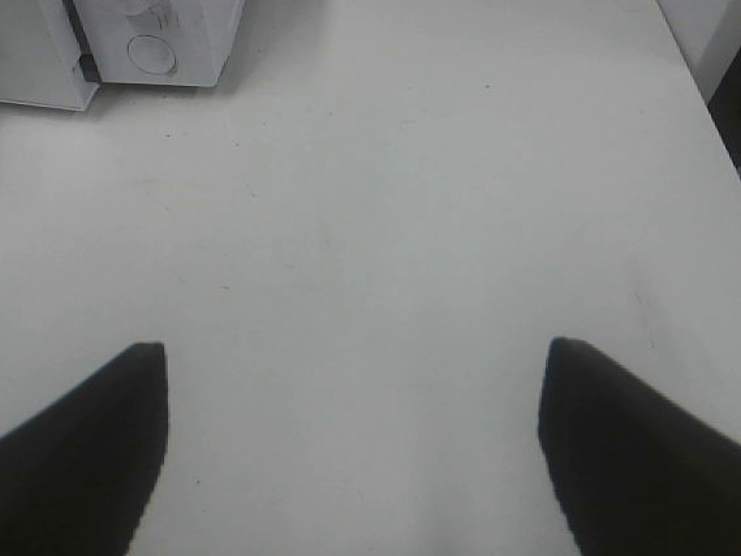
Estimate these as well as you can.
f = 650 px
Moving forward 0.25 m along where it's aimed, does the hand stay short of the round button near (151, 54)?
Yes.
Should the hand be moved left or right to match up with the round button near (151, 54)?
To bring the tool in line with the round button near (151, 54), nudge it left.
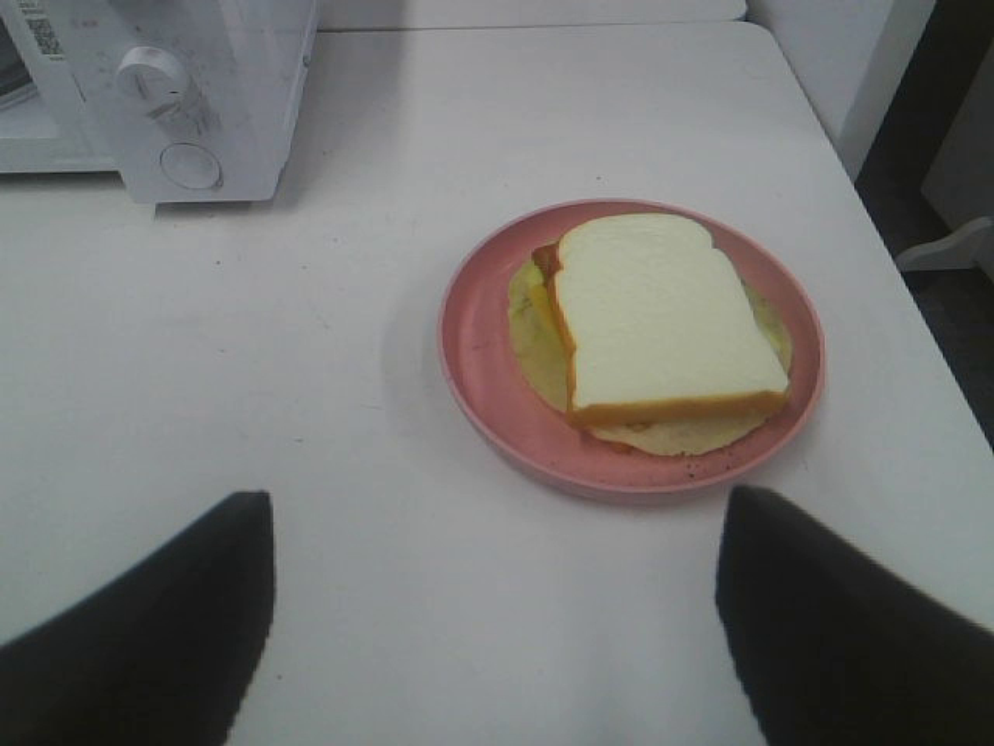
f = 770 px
Moving forward 0.45 m along where it's aimed, does the hand stay short of the pink plate near (491, 392)?
No.
Should the hand be moved left or right to match up with the round button near (191, 167)?
To bring the tool in line with the round button near (191, 167), nudge it left.
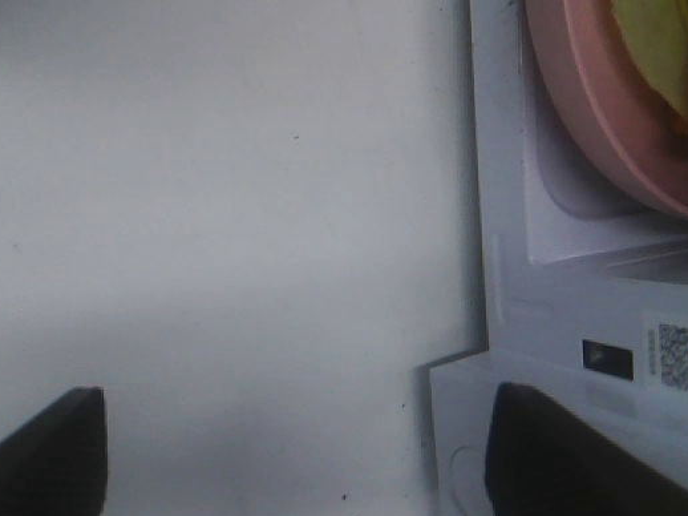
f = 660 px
Moving forward 0.08 m along where it's aimed, does the hand stay short of the pink plate near (610, 137)?
Yes.
Should the hand be moved left or right to match up with the pink plate near (610, 137)?
To bring the tool in line with the pink plate near (610, 137), nudge it right.
